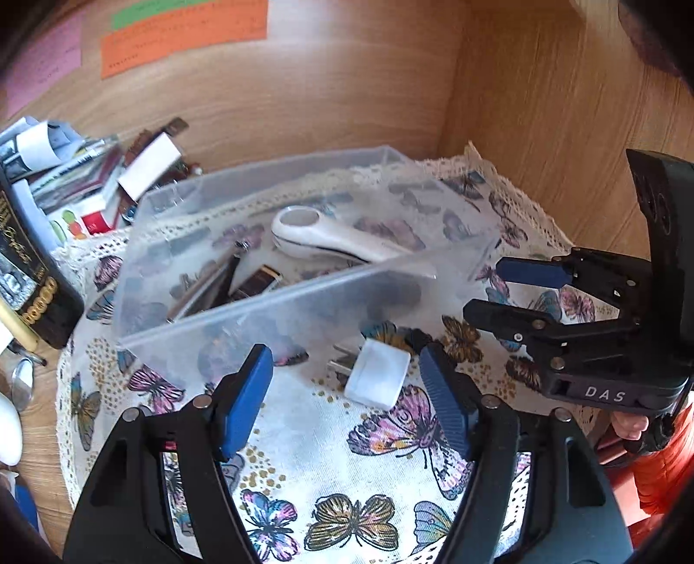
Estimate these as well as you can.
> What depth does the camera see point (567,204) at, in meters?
Approximately 0.257m.
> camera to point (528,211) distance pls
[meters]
0.316m from the camera.
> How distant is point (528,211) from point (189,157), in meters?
Approximately 0.475m.
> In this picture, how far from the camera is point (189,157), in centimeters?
It's about 27.2cm away.
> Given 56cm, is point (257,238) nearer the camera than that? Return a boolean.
true
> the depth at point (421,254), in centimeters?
14.9cm.
